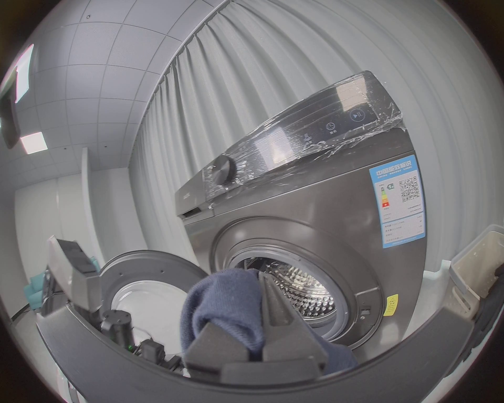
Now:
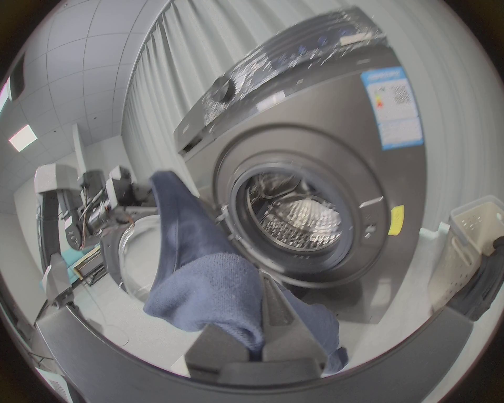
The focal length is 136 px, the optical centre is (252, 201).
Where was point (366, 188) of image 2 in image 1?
[362, 280]
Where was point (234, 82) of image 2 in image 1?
[236, 163]
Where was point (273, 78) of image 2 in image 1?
[275, 169]
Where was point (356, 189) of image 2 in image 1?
[352, 280]
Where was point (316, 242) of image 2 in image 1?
[315, 308]
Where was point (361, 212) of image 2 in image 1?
[357, 299]
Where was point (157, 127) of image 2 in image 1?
[163, 171]
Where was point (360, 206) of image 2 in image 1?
[355, 294]
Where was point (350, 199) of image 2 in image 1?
[346, 288]
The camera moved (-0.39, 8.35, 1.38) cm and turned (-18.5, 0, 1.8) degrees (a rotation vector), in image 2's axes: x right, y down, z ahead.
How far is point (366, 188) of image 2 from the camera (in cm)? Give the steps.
In image 1: (362, 280)
Lens distortion: too large to triangulate
Depth by eye ≈ 17.9 cm
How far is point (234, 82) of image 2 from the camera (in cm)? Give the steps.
In image 1: (236, 163)
Lens distortion: too large to triangulate
Depth by eye ≈ 20.9 cm
